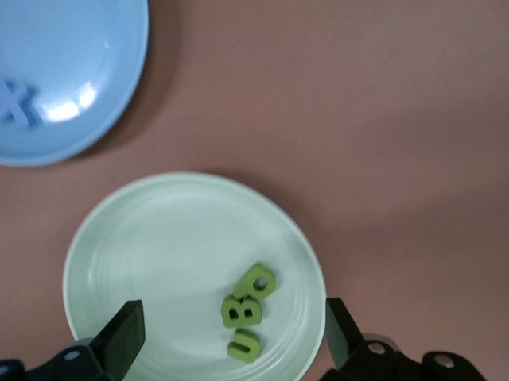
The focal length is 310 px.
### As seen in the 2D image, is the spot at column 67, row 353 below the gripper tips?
Yes

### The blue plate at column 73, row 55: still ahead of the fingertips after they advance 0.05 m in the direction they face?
Yes

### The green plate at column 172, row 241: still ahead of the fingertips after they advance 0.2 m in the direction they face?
No

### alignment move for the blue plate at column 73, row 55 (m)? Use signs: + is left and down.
+0.123, -0.153

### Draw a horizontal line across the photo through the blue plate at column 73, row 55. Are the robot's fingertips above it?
No

